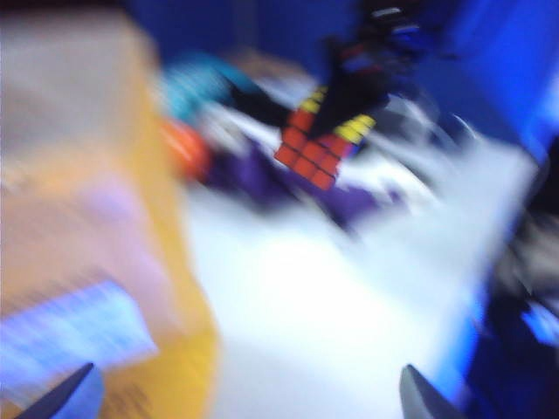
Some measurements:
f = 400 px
distance between the surface at x=77, y=177 and the cube at x=317, y=147 ... 21.0 centimetres
the surface at x=489, y=171–the surface at x=485, y=239 distance ... 16.2 centimetres
the surface at x=489, y=171 range from camera ... 61.0 centimetres
the surface at x=252, y=262 z distance from camera ... 46.1 centimetres
distance the surface at x=106, y=317 to the surface at x=194, y=278 ... 7.4 centimetres
the cube at x=317, y=147 depth ... 32.0 centimetres
nearer item, the surface at x=106, y=317 vs the surface at x=194, y=278 ... the surface at x=106, y=317
